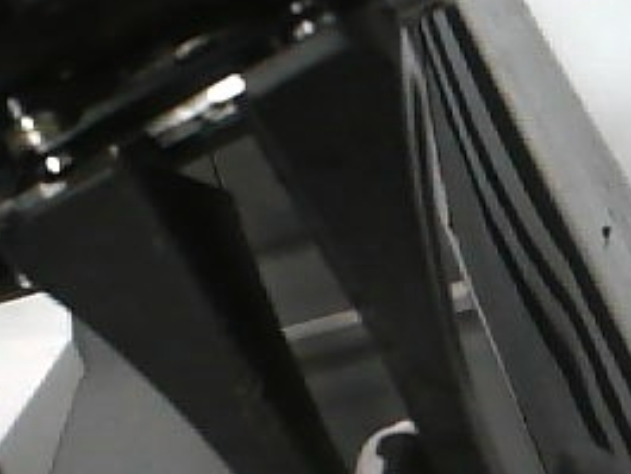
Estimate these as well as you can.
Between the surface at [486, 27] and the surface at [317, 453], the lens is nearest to the surface at [317, 453].
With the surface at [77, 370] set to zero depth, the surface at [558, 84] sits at -137 millimeters.
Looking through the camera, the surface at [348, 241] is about 147 millimeters away.
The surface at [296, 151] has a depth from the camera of 146 millimeters.
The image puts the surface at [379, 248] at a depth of 147 millimeters.
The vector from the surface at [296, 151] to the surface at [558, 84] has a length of 204 millimeters.
